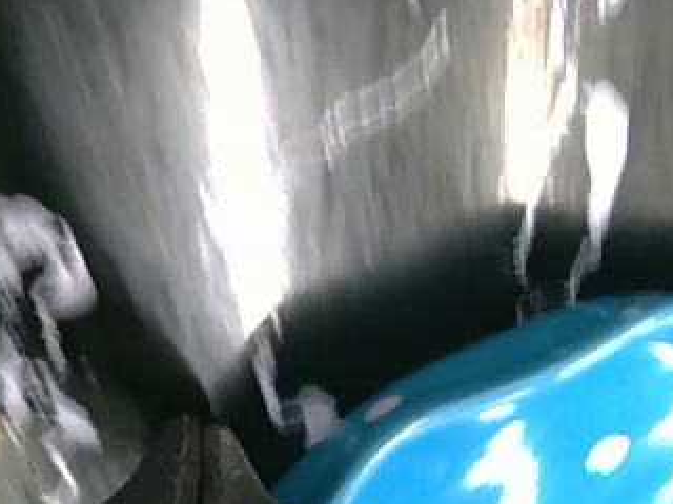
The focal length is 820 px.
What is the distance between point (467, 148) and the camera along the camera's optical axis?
145 millimetres

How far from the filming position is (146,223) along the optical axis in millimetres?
128

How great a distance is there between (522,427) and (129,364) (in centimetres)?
7.7

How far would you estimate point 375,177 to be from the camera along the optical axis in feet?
0.461

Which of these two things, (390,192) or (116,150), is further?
(390,192)

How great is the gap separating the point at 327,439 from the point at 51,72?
0.254ft

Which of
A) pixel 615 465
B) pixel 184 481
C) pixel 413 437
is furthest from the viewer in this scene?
pixel 615 465

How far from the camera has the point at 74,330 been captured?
0.426ft

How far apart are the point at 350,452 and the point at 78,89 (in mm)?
74

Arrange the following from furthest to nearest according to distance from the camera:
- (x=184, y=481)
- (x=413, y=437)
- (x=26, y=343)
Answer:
(x=413, y=437) > (x=26, y=343) > (x=184, y=481)

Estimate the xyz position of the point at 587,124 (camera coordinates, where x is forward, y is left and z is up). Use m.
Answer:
(0.153, -0.043, 0.022)

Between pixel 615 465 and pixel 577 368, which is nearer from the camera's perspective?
pixel 577 368

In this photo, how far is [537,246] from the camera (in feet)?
0.524

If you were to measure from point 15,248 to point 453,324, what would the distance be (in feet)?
0.269

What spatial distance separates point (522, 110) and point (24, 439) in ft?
0.334

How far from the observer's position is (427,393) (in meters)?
0.146

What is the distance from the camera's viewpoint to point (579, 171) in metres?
0.156

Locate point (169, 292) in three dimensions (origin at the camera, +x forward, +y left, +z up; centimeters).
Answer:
(13.4, 2.8, -0.7)

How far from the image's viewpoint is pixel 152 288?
132mm

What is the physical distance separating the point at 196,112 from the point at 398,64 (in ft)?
0.108

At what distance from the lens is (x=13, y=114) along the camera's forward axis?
0.371 ft

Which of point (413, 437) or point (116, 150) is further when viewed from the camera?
point (413, 437)

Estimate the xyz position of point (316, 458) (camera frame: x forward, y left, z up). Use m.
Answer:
(0.144, 0.004, -0.037)
